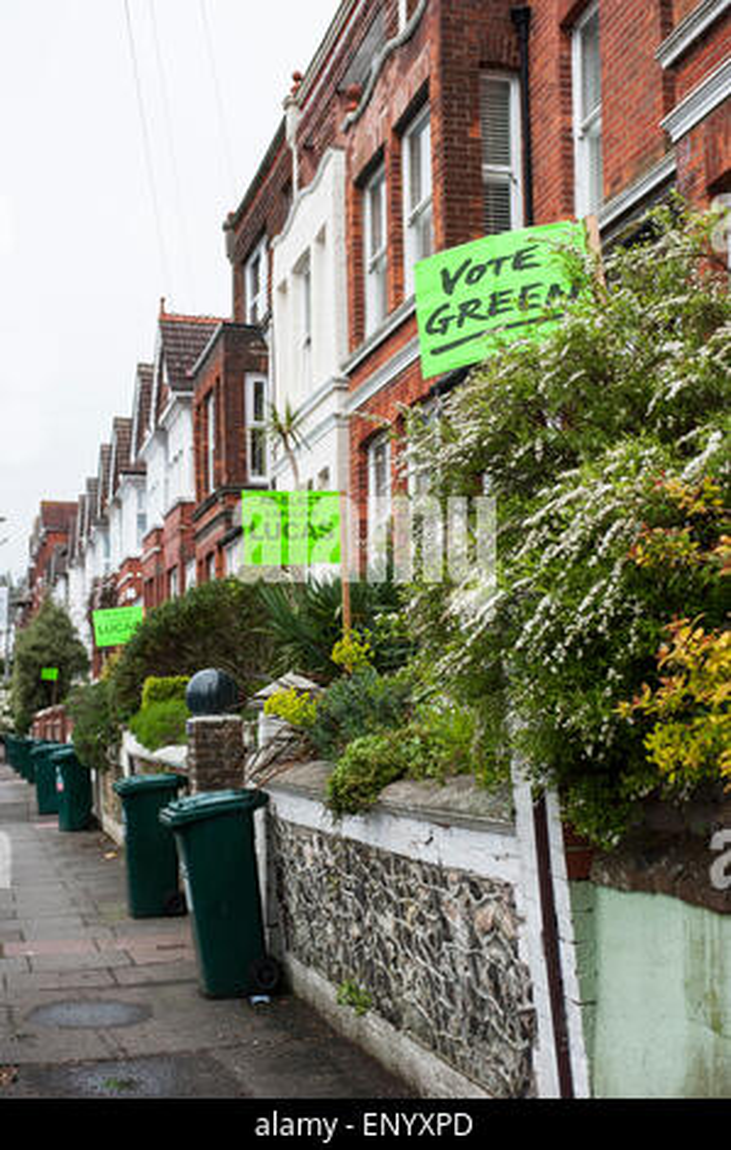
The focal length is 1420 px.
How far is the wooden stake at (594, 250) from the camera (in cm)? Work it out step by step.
Endpoints: (591, 214), (599, 286)
Real size ≈ 31.4 cm
Size in the image = sqrt((599 - 591)^2 + (286 - 214)^2) = 72 px
Distance = focal length * real size / size in the image = 1420 * 31.4 / 72 = 619.3 cm
